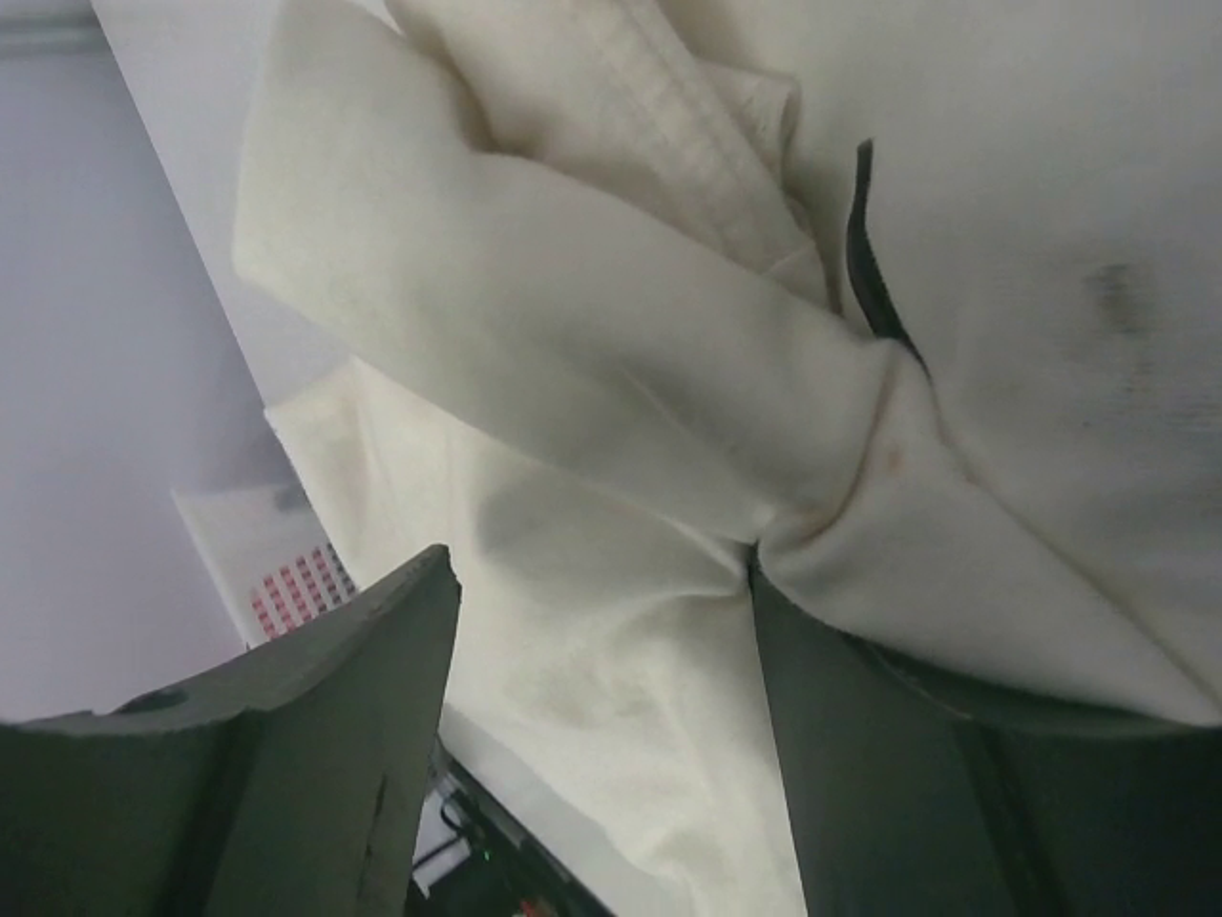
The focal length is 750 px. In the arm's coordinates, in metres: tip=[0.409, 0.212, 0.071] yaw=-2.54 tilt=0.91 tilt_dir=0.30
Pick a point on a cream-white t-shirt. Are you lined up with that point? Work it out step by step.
Cream-white t-shirt: pixel (573, 363)
Going straight down, the gripper lands at: (606, 556)
Error right in the image ≈ -0.004 m
Error up in the image ≈ 0.042 m
Image right, in the arm's axes = (cos(yaw), sin(yaw)) = (cos(-2.54), sin(-2.54)) = (-0.824, -0.566)
Image up, in the arm's axes = (-sin(yaw), cos(yaw)) = (0.566, -0.824)
Move = error right × image right + error up × image up = -0.004 × (-0.824, -0.566) + 0.042 × (0.566, -0.824) = (0.027, -0.032) m
Goal = tip + move = (0.409, 0.212) + (0.027, -0.032) = (0.436, 0.180) m
Distance to move = √(0.027² + (-0.032)²) = 0.042 m
Lined up (within 0.02 m)? 0.042 ≥ 0.02, so no
